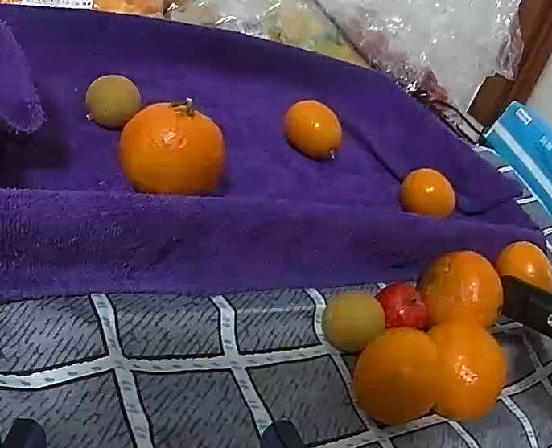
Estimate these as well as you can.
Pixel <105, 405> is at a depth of 0.12 m.
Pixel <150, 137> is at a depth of 0.19 m.
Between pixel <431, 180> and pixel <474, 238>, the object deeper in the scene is pixel <431, 180>.
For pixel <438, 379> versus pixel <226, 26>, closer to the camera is pixel <438, 379>.
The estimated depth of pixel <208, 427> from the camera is 0.13 m.
